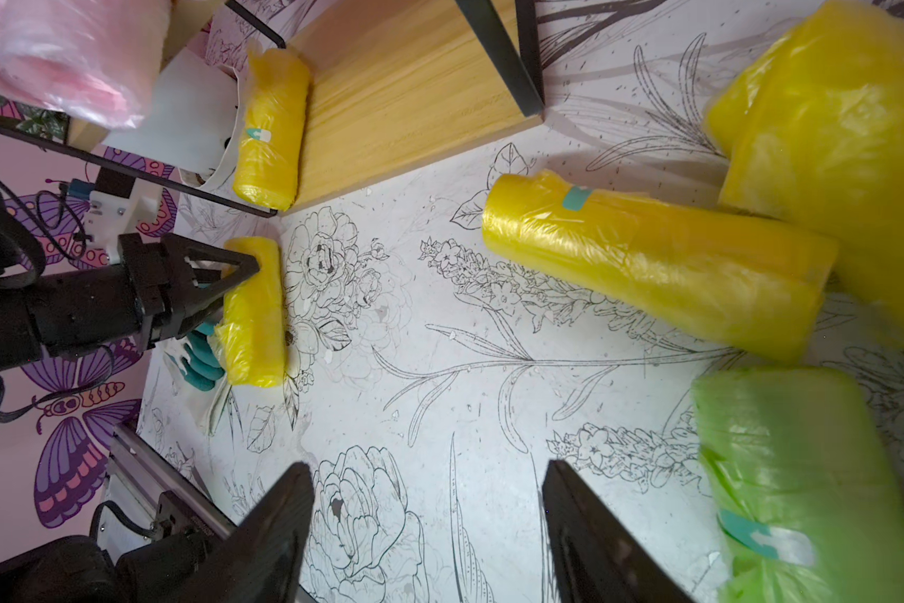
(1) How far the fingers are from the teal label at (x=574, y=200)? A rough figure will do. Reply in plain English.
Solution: Looks like 0.14 m.
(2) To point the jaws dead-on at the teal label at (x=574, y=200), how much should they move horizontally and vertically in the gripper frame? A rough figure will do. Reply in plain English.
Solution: The in-plane displacement from the gripper axis to the teal label at (x=574, y=200) amounts to 0.07 m right and 0.04 m up.
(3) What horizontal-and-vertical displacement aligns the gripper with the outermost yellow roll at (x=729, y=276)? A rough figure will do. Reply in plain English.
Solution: Approximately 0.12 m right and 0.03 m up.
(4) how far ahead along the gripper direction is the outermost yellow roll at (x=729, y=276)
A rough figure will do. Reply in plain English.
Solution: The outermost yellow roll at (x=729, y=276) is 0.06 m ahead.
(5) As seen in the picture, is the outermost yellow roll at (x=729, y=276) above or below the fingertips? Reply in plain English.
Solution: The outermost yellow roll at (x=729, y=276) appears above the fingertips in the picture.
